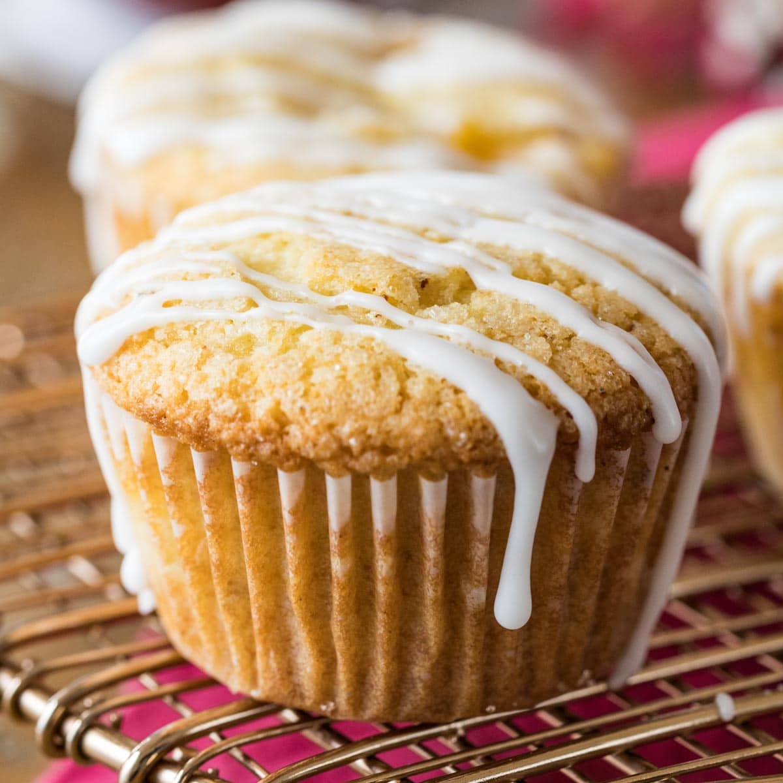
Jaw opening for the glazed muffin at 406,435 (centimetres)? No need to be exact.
7
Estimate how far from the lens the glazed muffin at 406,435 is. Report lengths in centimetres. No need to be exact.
16
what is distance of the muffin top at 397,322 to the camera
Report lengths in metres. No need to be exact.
0.17
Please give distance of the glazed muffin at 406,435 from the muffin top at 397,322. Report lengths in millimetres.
14
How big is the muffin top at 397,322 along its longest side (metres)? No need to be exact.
0.07
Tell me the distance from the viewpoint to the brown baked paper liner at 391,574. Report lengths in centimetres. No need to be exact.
17
